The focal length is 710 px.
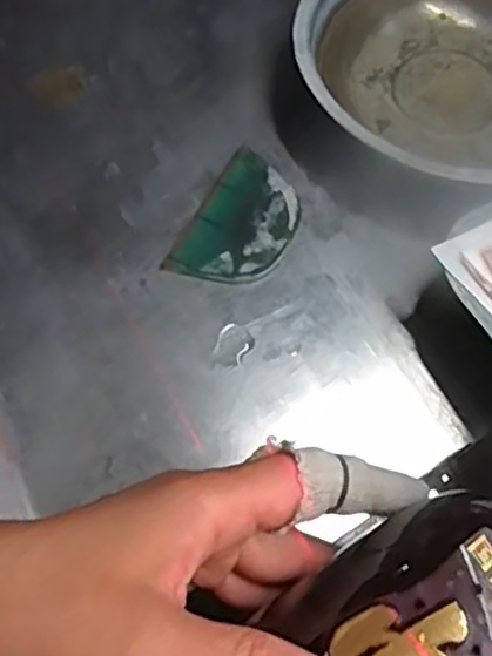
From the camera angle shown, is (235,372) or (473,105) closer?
(235,372)

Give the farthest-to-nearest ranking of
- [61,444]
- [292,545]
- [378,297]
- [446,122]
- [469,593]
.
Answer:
[446,122], [378,297], [61,444], [292,545], [469,593]

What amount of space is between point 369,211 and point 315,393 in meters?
0.121

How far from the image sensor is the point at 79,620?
202 millimetres

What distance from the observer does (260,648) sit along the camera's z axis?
20.9cm

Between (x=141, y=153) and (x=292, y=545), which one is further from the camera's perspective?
(x=141, y=153)

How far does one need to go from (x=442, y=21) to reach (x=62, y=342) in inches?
13.21

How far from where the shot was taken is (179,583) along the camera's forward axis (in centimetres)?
22.7

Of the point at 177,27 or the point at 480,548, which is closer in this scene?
the point at 480,548

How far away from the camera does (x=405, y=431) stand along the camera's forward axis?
0.378 meters

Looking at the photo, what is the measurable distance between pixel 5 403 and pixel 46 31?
266 mm

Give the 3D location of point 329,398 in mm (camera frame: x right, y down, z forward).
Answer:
(44, 36, 384)

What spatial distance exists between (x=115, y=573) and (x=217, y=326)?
19.8 centimetres

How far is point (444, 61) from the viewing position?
47.0 cm

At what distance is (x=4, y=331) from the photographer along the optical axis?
396 mm

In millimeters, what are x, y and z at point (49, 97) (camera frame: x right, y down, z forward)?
(-133, -156, 463)

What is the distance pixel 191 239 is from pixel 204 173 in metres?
0.054

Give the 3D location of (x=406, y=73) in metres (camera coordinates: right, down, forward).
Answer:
(0.109, -0.172, 0.465)

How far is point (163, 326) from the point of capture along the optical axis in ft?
1.309

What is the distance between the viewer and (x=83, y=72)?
0.475 metres

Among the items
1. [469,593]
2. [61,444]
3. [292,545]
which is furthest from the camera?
[61,444]

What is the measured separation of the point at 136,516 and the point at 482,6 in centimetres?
41.8

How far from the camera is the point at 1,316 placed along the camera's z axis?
1.310 feet
